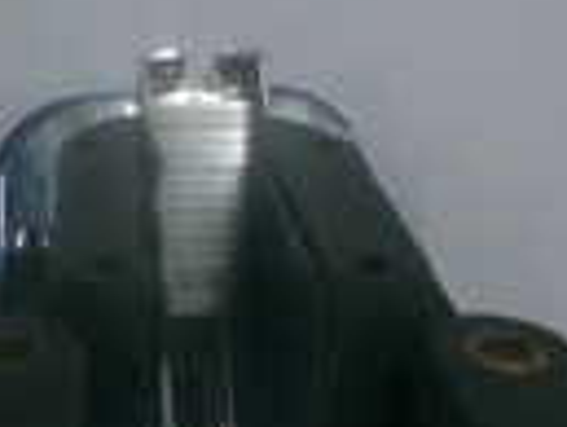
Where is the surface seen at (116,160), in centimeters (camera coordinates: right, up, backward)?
(-1.6, 0.5, -9.2)

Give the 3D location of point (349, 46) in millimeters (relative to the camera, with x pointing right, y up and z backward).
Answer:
(10, 28, -160)

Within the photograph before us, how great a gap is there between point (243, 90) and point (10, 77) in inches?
2.50

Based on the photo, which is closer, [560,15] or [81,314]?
[81,314]

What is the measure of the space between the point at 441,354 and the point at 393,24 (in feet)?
0.33

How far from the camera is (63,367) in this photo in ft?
0.21

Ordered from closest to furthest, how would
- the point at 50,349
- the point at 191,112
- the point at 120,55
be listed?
the point at 50,349 → the point at 191,112 → the point at 120,55

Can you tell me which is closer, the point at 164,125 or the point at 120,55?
the point at 164,125

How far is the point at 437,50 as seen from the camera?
162 mm

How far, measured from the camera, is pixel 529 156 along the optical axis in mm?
161

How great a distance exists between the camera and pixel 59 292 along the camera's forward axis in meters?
0.07

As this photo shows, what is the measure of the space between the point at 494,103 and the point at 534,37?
1.4 cm

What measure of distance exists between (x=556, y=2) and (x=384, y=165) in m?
0.04

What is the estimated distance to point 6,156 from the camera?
0.12m

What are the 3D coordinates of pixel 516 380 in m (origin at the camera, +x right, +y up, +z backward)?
(0.015, -0.011, -0.070)

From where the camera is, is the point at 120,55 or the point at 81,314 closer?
the point at 81,314

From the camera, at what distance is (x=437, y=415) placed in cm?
6.9

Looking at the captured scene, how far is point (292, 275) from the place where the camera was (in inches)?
3.27

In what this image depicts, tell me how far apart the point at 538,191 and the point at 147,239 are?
9.5cm

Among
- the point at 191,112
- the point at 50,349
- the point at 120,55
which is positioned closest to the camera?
the point at 50,349

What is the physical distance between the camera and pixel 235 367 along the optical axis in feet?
0.32

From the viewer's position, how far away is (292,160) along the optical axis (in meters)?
0.09

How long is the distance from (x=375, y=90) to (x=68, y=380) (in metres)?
0.10
